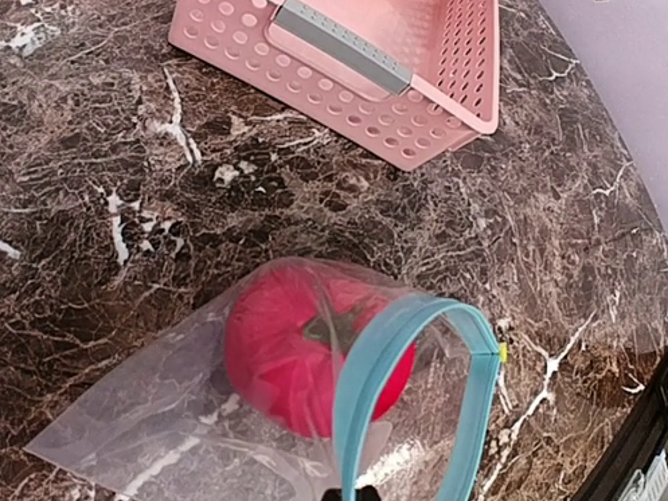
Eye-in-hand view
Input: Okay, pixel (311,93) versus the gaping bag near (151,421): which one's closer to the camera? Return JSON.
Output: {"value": "gaping bag near (151,421)"}
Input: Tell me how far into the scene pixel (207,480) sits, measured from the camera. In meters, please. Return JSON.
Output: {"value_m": 0.197}
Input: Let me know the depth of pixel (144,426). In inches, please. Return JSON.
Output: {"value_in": 7.6}
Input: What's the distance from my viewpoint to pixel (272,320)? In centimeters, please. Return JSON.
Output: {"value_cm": 17.5}
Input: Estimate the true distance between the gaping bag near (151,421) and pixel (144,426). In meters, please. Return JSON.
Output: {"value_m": 0.004}
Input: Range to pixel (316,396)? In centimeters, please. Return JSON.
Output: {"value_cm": 16.5}
